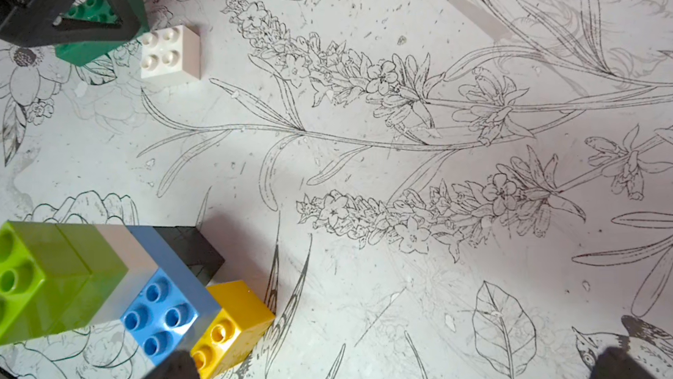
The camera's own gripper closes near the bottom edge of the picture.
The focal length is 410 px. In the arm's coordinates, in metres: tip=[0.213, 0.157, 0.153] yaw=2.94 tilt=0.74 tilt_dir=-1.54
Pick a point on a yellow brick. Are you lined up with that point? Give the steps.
Yellow brick: pixel (242, 321)
Where the gripper would land, going straight down: (448, 304)
Gap right in the picture ≈ -0.108 m
Gap up in the picture ≈ -0.008 m
Picture right, in the arm's axes = (cos(yaw), sin(yaw)) = (cos(2.94), sin(2.94)) = (-0.980, 0.200)
Picture up, in the arm's axes = (-sin(yaw), cos(yaw)) = (-0.200, -0.980)
Move = gap right × picture right + gap up × picture up = -0.108 × (-0.980, 0.200) + (-0.008) × (-0.200, -0.980) = (0.107, -0.014) m
Goal = tip + move = (0.213, 0.157) + (0.107, -0.014) = (0.320, 0.143) m
Length of the move = √(0.107² + (-0.014)²) = 0.108 m
Lined up (within 0.02 m)? 0.108 ≥ 0.02, so no
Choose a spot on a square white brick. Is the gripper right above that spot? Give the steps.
Square white brick: pixel (169, 54)
Where the gripper would land, going straight down: (448, 304)
Gap right in the picture ≈ -0.180 m
Gap up in the picture ≈ 0.145 m
Picture right, in the arm's axes = (cos(yaw), sin(yaw)) = (cos(2.94), sin(2.94)) = (-0.980, 0.200)
Picture up, in the arm's axes = (-sin(yaw), cos(yaw)) = (-0.200, -0.980)
Move = gap right × picture right + gap up × picture up = -0.180 × (-0.980, 0.200) + 0.145 × (-0.200, -0.980) = (0.147, -0.178) m
Goal = tip + move = (0.213, 0.157) + (0.147, -0.178) = (0.360, -0.021) m
Length of the move = √(0.147² + (-0.178)²) = 0.231 m
Lined up (within 0.02 m)? 0.231 ≥ 0.02, so no
